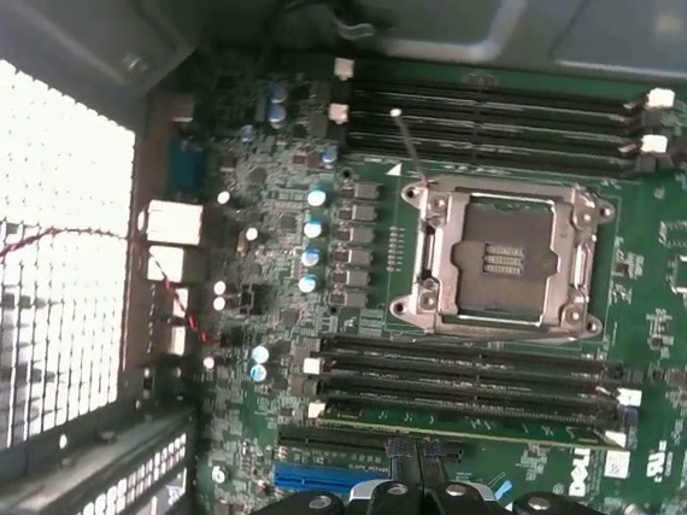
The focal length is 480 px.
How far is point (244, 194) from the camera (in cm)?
23.5
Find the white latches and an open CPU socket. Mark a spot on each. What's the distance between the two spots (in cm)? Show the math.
White latches: at (316, 411), depth ~ 21.7 cm
Open CPU socket: at (506, 258), depth ~ 23.1 cm
Difference across the image ~ 11.5 cm
Depth difference = 23.1 - 21.7 = 1.4 cm
Total distance = sqrt(difference across the image**2 + depth difference**2) = sqrt(11.5**2 + 1.4**2) = 11.6 cm
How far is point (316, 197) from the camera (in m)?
0.23
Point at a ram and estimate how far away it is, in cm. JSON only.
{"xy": [482, 425], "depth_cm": 23.6}
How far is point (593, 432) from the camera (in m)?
0.23
